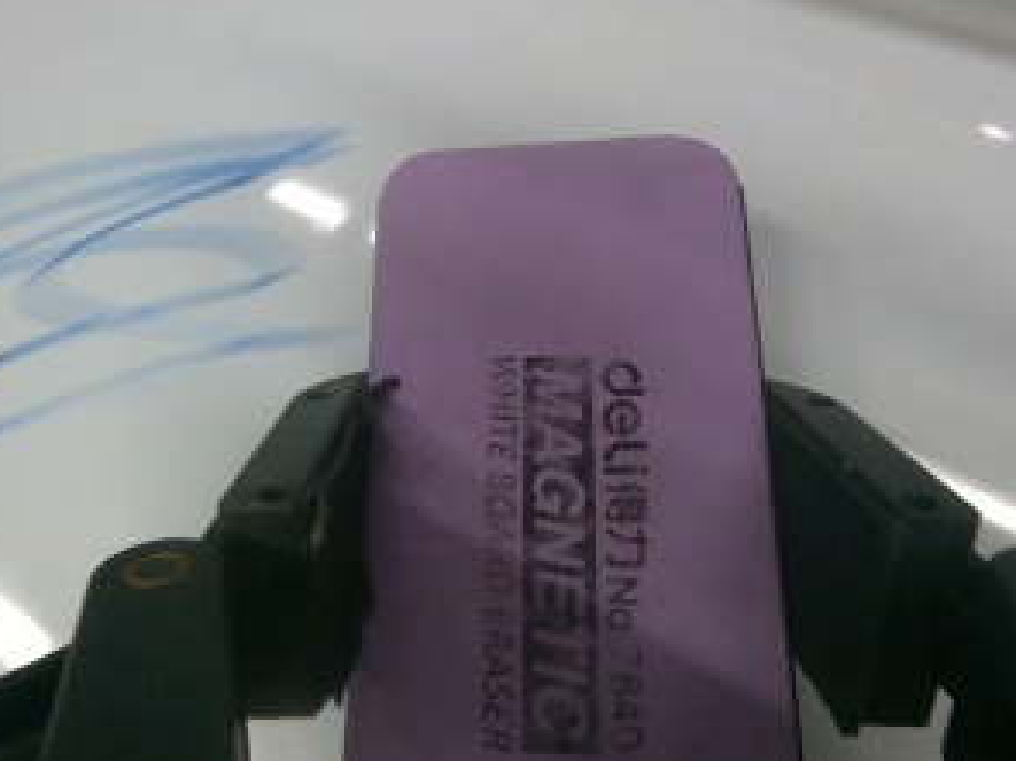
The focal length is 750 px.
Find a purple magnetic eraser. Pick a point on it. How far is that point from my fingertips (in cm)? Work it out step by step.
Where the fingertips would meet: at (543, 439), depth ≈ 11.2 cm
Purple magnetic eraser: at (573, 669), depth ≈ 7.9 cm
Ahead = object depth - fingertip depth = 7.9 - 11.2 = -3.3 cm
Right of the fingertips ≈ 0.1 cm
Down from the fingertips ≈ 2.2 cm
Total distance = √(ahead² + right² + down²) = √((-3.3)² + 0.1² + 2.2²) = 4.0 cm
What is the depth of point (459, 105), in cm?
14.4
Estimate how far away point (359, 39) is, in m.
0.151
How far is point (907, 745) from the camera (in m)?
0.100
